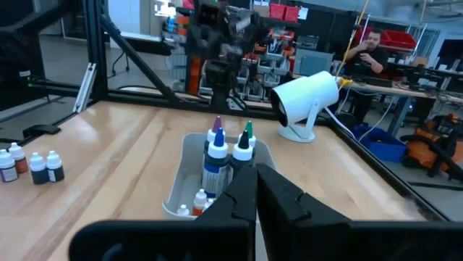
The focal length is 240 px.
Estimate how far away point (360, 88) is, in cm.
230.8
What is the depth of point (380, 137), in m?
2.646
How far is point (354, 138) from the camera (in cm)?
64.2
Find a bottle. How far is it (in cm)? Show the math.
Location: (15, 151)
Edges: (13, 143), (24, 172)
Size in the image = √((24 − 13)² + (172 − 143)²) = 31 px
Actual size ≈ 4.8 cm
Depth = focal length × actual size / size in the image = 240 × 4.8 / 31 = 37.2 cm
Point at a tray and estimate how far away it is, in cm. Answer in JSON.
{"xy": [185, 188], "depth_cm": 38.5}
